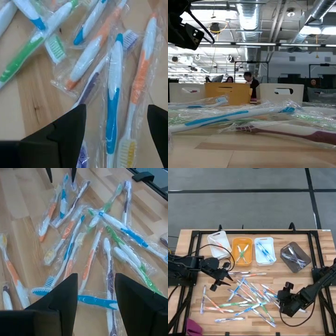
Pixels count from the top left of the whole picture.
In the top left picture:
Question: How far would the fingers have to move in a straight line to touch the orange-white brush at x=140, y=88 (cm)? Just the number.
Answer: 6.3

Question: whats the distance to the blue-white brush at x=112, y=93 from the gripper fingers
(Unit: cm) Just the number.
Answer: 3.9

